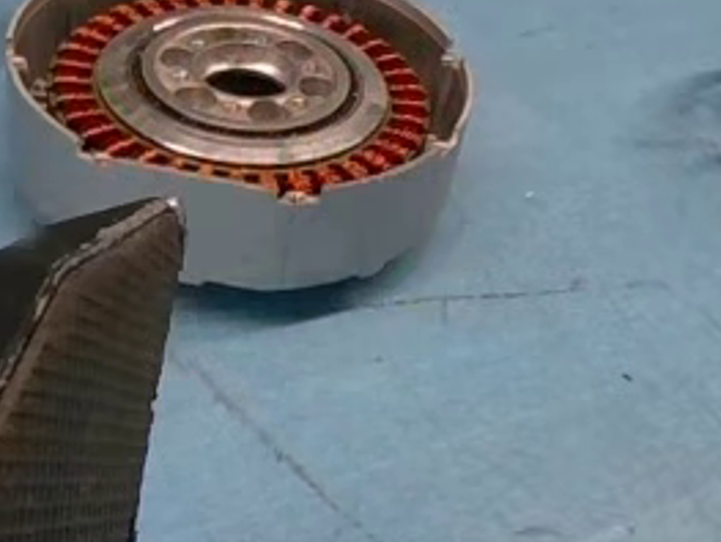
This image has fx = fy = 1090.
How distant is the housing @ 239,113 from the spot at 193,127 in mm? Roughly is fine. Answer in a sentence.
Going straight from the spot at 193,127 to the housing @ 239,113 covers 10 millimetres.
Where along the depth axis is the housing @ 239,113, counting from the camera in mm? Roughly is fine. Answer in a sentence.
From the look of it, the housing @ 239,113 is 213 millimetres from the camera.
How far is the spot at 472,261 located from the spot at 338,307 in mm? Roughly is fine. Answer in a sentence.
The segment joining the spot at 472,261 and the spot at 338,307 has a length of 36 millimetres.
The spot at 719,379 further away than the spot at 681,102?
no
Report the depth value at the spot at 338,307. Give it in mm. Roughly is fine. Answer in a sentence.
The spot at 338,307 has a depth from the camera of 219 millimetres.
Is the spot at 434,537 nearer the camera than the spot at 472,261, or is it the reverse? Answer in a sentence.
Of the spot at 434,537 and the spot at 472,261, the lower depth value goes to the spot at 434,537.
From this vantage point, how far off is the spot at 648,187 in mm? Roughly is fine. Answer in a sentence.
Seen from the camera, the spot at 648,187 lies at a depth of 271 millimetres.
